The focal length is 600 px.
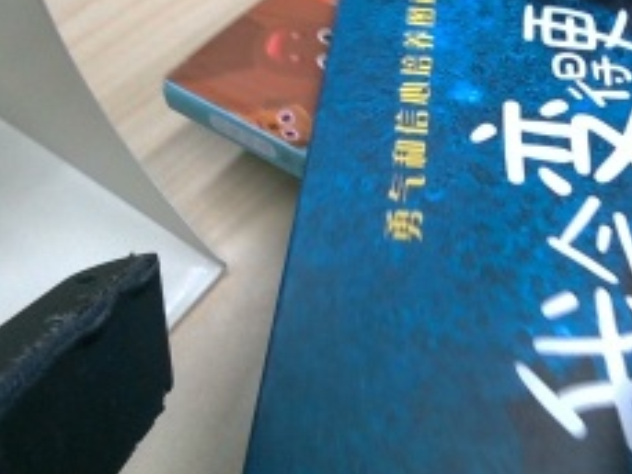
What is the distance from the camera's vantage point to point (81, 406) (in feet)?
0.227

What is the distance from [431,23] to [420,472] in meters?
0.111

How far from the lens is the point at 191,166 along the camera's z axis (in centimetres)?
18.5

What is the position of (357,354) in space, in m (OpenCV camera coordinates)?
(0.007, 0.018, 0.093)

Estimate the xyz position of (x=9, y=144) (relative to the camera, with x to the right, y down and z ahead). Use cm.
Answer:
(-8.8, -2.7, 18.9)

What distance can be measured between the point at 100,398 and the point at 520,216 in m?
0.073

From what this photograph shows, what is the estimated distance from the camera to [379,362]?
0.302ft

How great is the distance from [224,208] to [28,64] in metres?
0.058

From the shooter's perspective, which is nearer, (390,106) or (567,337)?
(567,337)

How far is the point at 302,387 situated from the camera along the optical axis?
91mm

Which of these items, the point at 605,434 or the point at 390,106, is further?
the point at 390,106

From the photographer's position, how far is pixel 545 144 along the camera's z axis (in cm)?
11.8

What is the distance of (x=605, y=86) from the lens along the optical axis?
0.130 m

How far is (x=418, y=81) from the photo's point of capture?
13.4 cm

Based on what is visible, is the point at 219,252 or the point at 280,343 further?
the point at 219,252

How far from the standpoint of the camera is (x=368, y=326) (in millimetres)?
96

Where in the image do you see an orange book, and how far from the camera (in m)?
(263, 70), 0.157 m

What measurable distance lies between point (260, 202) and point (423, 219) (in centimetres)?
7.8
